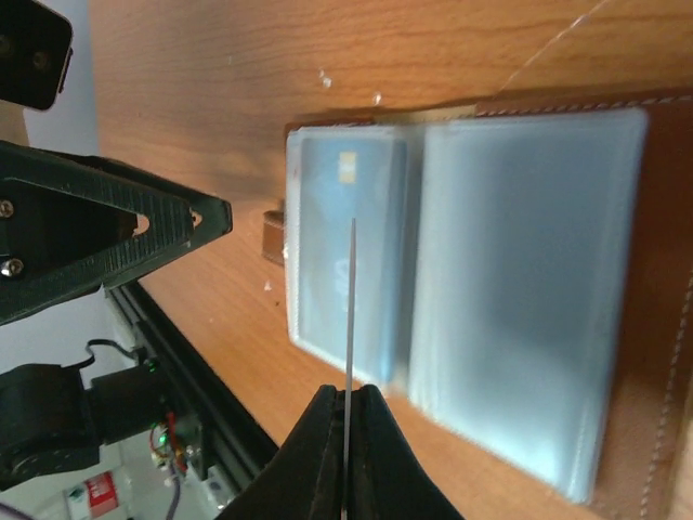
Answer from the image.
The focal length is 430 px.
In terms of distance to the camera, between the point at <550, 229> and the point at <50, 206> the larger belongs to the point at <50, 206>.
Relative to the camera, the point at <168, 135> sits at a depth of 0.328 m.
The point at <180, 70> has a depth from the camera of 0.293 m.
The distance from the camera to the point at <526, 398> is 0.112 m.
From the viewpoint of this photo, the point at <533, 347> is 0.109 m away.
distance from the point at <50, 206> to the point at <180, 70> is roughly 0.165 m
The camera is separated from the point at <590, 418> by 0.100 m.
